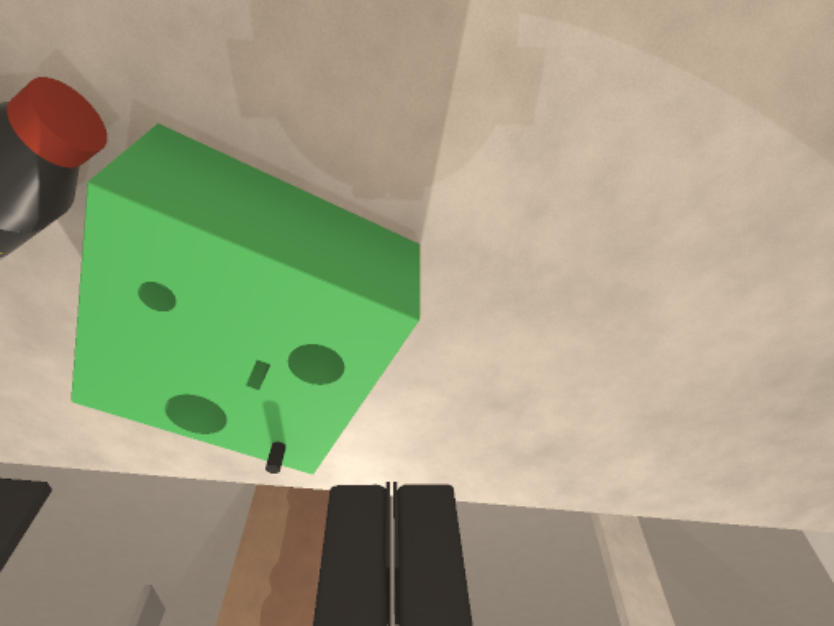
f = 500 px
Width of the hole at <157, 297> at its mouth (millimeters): 15
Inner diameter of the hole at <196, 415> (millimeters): 31
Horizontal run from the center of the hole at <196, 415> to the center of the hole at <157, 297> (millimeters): 75
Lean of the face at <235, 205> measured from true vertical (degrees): 0
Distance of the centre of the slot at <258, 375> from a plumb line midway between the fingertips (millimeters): 84
